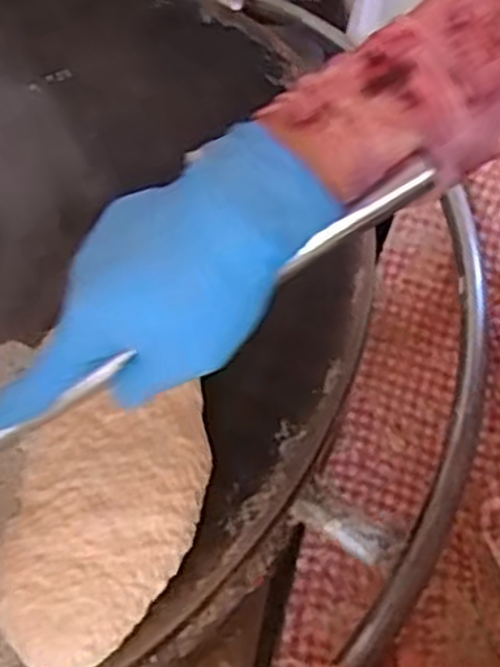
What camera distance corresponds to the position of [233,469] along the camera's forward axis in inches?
17.45

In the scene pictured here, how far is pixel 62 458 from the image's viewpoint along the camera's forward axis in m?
0.432

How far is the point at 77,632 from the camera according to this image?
39.8 cm

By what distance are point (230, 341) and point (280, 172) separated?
74 millimetres

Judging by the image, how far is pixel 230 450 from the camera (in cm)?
44.7

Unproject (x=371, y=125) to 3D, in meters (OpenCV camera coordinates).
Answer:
(0.049, -0.083, 0.322)

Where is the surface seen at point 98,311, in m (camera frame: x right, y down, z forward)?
(-0.061, -0.010, 0.340)

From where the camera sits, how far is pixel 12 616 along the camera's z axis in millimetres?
405

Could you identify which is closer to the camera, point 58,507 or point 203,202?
point 203,202

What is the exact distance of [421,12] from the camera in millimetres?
344

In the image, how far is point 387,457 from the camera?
0.611 meters

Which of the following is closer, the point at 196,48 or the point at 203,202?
the point at 203,202

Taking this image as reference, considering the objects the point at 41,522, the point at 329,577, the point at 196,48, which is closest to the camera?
the point at 41,522

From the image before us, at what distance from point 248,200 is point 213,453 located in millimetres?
168

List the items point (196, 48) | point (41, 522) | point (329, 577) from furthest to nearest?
point (196, 48) > point (329, 577) > point (41, 522)

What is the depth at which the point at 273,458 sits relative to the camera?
0.449 m

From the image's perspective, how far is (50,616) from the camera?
39.9cm

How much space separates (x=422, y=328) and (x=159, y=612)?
0.318 m

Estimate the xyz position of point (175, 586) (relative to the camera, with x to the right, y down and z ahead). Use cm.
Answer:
(-3.4, 11.4, 41.8)

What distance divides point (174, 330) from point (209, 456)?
0.374 feet

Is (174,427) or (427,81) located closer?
(427,81)

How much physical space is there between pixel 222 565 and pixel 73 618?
7.0 centimetres

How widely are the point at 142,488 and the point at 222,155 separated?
0.172 metres
